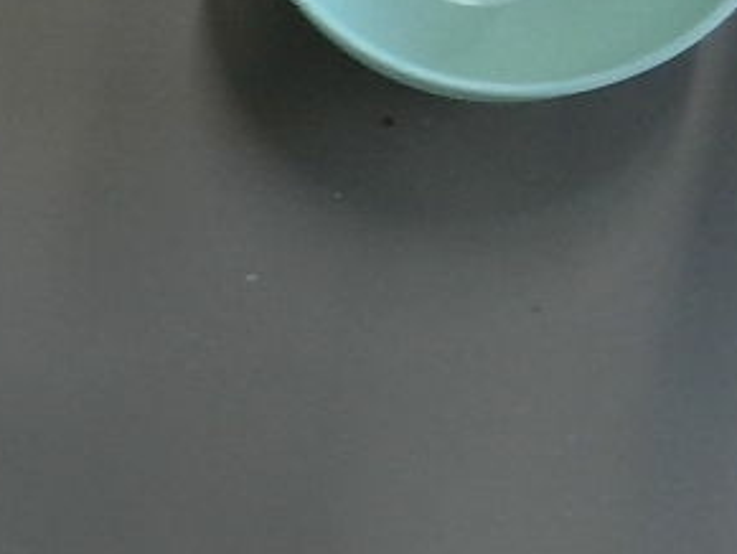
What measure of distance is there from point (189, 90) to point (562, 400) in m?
0.135

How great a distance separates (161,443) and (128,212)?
0.216 ft

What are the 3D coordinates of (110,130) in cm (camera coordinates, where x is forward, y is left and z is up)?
(33.0, 7.3, 4.2)

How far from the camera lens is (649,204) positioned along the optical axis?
335 millimetres

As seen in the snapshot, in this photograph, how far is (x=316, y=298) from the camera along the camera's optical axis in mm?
327

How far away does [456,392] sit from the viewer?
326 mm

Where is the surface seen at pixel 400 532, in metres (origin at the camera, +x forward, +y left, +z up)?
(0.322, -0.008, -0.069)

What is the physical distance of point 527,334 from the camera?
329mm

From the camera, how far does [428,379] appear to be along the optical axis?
32.6 centimetres

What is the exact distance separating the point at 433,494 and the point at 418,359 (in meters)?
0.037

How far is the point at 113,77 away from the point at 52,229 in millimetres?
47

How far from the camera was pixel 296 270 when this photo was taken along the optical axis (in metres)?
0.328

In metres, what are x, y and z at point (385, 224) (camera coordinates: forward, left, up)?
(0.330, -0.004, 0.014)

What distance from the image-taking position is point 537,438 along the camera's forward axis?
32.6 centimetres

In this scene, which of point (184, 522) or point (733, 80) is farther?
point (733, 80)

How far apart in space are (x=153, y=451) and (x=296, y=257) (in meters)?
0.067

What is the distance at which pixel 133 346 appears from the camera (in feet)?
1.061

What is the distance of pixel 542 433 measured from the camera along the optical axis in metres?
0.326

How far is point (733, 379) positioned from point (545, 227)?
6.4 cm
